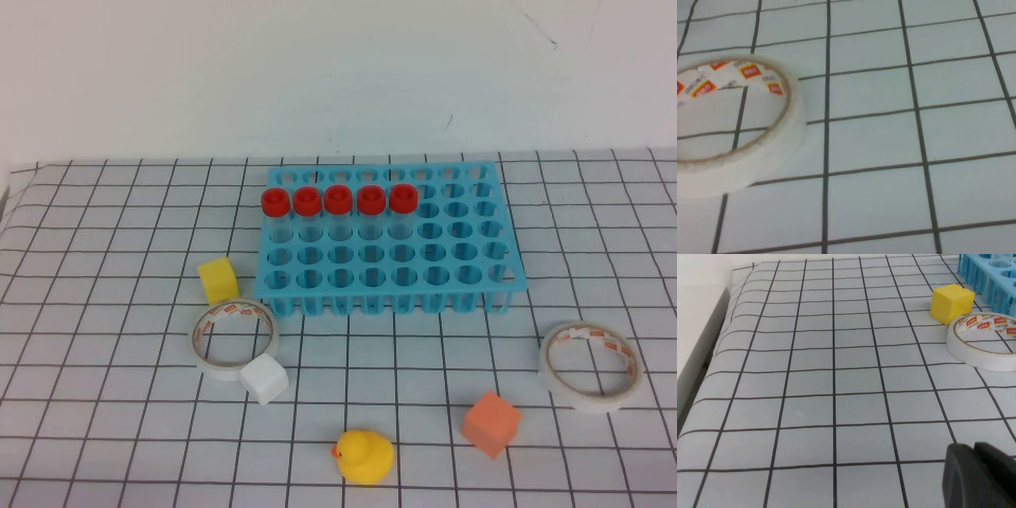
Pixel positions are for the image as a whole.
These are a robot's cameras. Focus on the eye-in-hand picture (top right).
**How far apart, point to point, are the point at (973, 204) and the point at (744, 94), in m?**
about 0.152m

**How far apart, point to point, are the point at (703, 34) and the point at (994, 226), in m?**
about 0.240m

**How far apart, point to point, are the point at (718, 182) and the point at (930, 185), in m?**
about 0.101m

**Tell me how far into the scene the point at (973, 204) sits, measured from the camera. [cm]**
about 26.8cm

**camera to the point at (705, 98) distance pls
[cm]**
about 35.2cm

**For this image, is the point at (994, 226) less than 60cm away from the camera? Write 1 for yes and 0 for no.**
1

